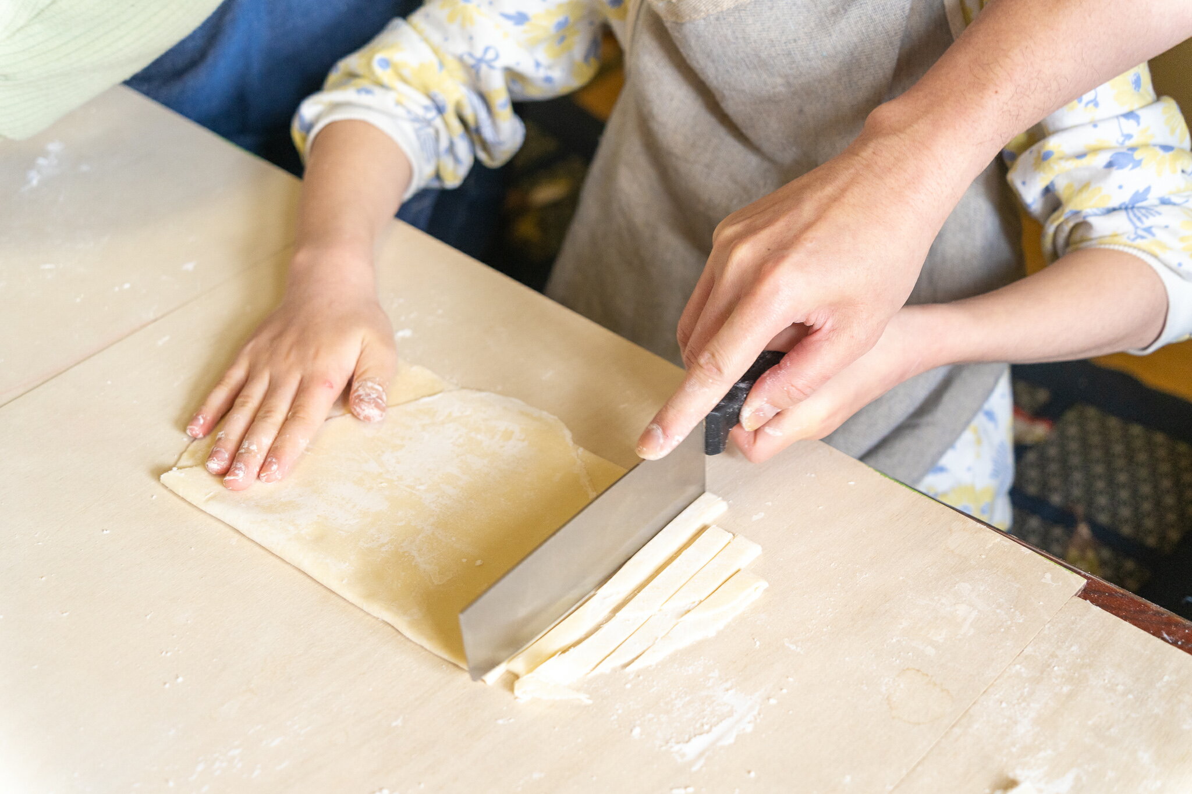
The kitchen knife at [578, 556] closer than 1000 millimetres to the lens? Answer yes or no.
Yes.
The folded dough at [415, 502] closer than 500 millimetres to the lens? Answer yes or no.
No.
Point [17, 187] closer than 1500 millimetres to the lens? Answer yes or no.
Yes.
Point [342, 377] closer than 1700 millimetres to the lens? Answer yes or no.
Yes.
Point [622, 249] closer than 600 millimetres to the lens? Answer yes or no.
No.
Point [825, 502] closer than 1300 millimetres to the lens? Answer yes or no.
Yes.
